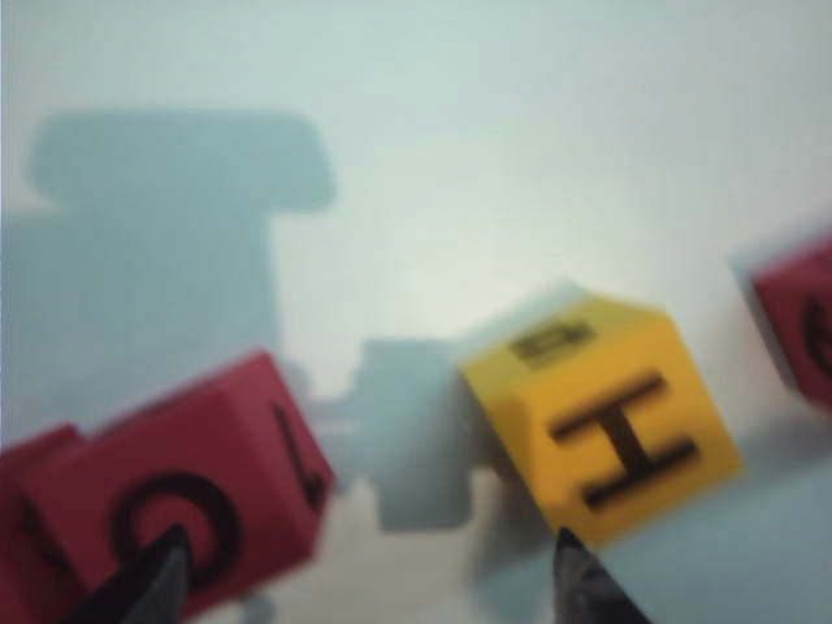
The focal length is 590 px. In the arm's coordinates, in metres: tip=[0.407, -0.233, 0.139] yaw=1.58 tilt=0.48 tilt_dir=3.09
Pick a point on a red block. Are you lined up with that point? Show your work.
Red block: at (224, 460)
Where the gripper would land: (389, 418)
Offset right in the image ~ -0.038 m
Offset up in the image ~ 0.000 m
Image right, in the arm's axes = (cos(yaw), sin(yaw)) = (cos(1.58), sin(1.58)) = (-0.009, 1.000)
Image up, in the arm's axes = (-sin(yaw), cos(yaw)) = (-1.000, -0.009)
Move = offset right * image right + offset up * image up = -0.038 * (-0.009, 1.000) + 0.000 * (-1.000, -0.009) = (0.000, -0.038) m
Target = tip + move = (0.407, -0.233) + (0.000, -0.038) = (0.407, -0.271) m
Length of the move = sqrt(0.000**2 + (-0.038)**2) = 0.038 m
Lined up (within 0.02 m)? 0.038 >= 0.02, so no
